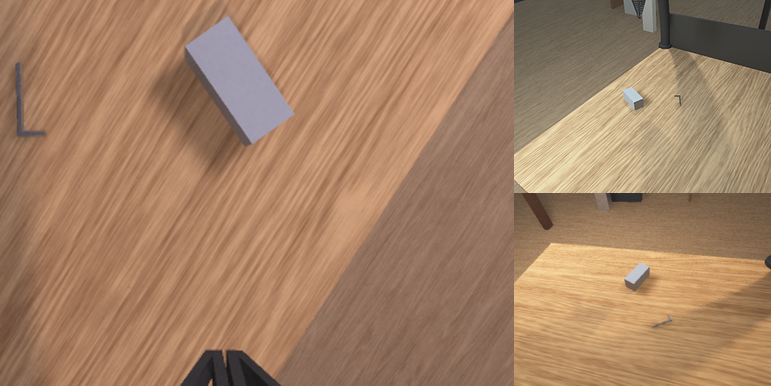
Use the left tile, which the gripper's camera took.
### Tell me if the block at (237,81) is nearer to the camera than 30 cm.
No

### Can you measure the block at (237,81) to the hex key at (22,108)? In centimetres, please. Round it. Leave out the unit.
21

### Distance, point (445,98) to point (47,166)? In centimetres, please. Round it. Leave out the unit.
41

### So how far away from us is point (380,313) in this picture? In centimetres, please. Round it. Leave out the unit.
117

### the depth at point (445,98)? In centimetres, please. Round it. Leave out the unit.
49

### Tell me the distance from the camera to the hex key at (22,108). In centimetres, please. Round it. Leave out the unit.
41

